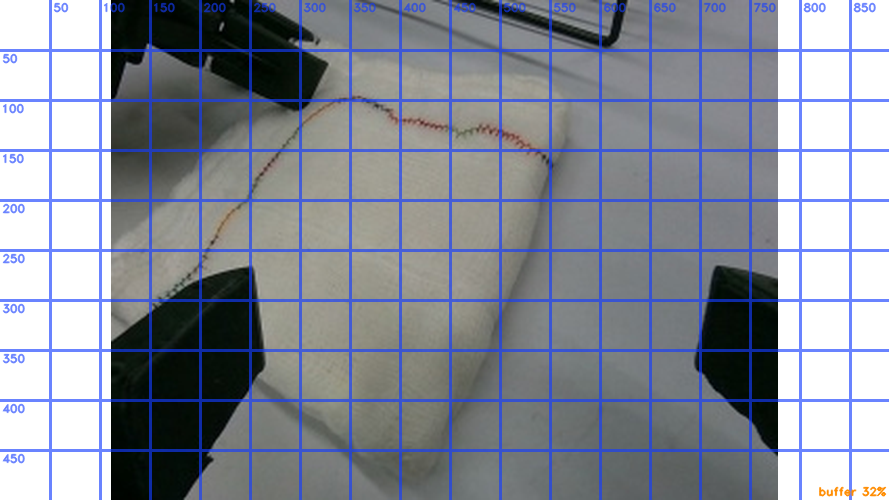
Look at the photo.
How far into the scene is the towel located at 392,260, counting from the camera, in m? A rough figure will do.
roughly 0.14 meters
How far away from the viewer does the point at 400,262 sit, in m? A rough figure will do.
roughly 0.14 meters
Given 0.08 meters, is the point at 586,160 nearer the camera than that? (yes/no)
no
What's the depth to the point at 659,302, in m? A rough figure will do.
roughly 0.14 meters
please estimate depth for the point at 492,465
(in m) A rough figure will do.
roughly 0.12 meters
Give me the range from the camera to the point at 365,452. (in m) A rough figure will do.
roughly 0.11 meters
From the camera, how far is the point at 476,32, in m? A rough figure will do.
roughly 0.23 meters
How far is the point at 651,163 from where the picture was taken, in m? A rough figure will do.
roughly 0.17 meters
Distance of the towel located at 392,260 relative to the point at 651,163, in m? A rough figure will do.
roughly 0.10 meters
